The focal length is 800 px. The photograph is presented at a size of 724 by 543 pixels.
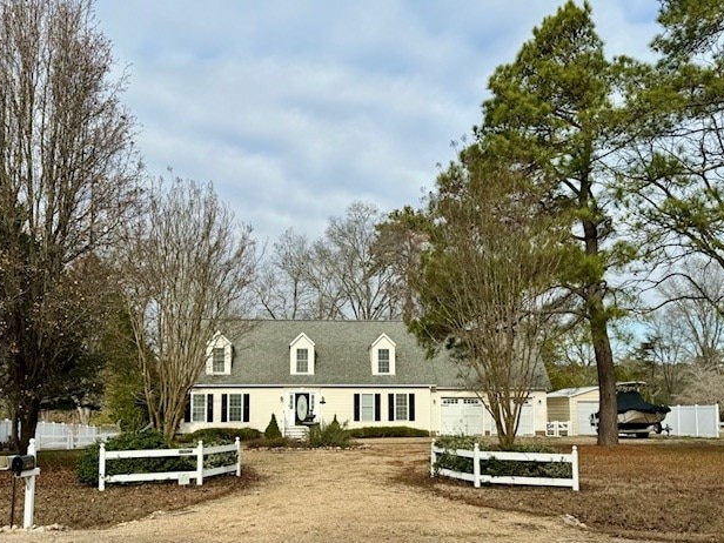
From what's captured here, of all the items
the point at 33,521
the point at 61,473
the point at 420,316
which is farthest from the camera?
the point at 420,316

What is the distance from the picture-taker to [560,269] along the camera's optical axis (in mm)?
20508

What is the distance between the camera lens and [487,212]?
17.2 metres

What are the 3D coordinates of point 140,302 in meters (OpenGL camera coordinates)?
(-4.98, -0.70, -17.96)

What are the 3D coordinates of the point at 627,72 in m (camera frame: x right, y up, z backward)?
(7.31, 5.49, -22.00)

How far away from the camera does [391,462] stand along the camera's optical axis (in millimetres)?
20186

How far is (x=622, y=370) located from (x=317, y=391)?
24.3 meters

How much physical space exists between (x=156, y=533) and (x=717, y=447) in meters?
22.9

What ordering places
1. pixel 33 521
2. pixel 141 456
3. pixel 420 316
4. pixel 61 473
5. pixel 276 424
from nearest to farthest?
1. pixel 33 521
2. pixel 141 456
3. pixel 61 473
4. pixel 420 316
5. pixel 276 424

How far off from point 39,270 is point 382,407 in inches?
877

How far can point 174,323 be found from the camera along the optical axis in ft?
58.3

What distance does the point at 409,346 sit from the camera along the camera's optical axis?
129 ft

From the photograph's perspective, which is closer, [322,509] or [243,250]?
[322,509]

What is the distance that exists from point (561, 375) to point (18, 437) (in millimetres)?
33781

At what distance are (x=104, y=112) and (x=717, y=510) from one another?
14982 mm

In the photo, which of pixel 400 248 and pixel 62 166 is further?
pixel 400 248

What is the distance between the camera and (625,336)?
2455cm

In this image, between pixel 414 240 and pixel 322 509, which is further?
pixel 414 240

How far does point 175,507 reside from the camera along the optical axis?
12215mm

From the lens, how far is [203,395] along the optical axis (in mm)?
36229

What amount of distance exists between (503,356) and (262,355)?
23.3 meters

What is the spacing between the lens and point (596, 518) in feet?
35.9

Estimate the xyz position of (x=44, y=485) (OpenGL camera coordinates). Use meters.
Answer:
(-5.97, -4.03, -15.01)
